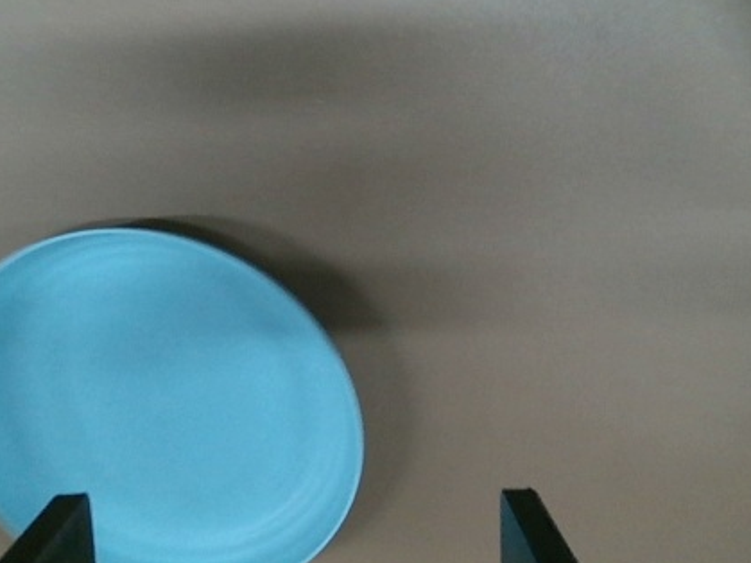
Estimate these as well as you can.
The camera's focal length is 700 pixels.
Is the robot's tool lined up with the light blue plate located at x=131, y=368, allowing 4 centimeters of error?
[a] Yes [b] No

b

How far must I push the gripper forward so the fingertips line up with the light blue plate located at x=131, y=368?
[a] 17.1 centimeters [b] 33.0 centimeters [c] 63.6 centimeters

a

